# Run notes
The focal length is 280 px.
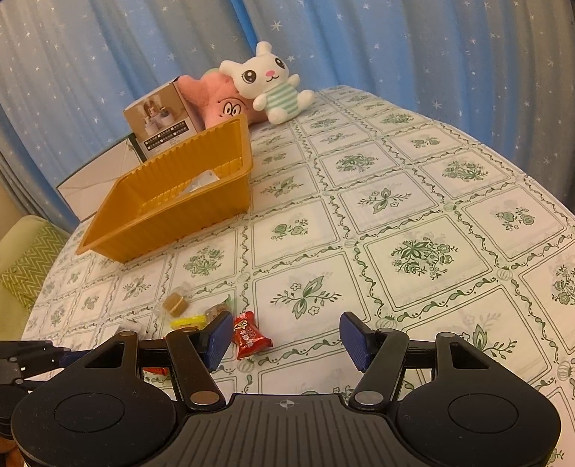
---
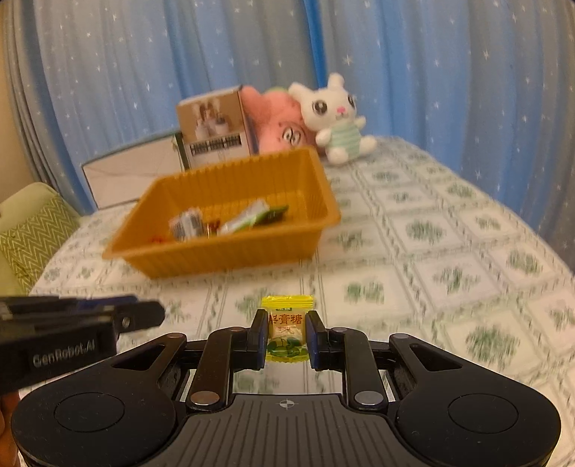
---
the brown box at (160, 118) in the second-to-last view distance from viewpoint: 52.5 cm.
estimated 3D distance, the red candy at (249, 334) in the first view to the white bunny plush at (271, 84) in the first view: 48.5 cm.
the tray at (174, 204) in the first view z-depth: 28.5 cm.
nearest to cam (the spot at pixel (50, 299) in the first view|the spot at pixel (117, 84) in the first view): The spot at pixel (50, 299) in the first view.
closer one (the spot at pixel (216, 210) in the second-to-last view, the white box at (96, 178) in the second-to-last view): The spot at pixel (216, 210) in the second-to-last view.
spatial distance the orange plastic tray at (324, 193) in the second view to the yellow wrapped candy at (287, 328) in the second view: 19.6 cm.
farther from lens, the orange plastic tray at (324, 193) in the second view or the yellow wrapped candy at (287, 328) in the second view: The orange plastic tray.
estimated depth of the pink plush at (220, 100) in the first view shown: 53.7 cm.
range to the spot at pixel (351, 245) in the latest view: 32.3 cm.
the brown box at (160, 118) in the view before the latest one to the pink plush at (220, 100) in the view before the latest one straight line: 13.5 cm.
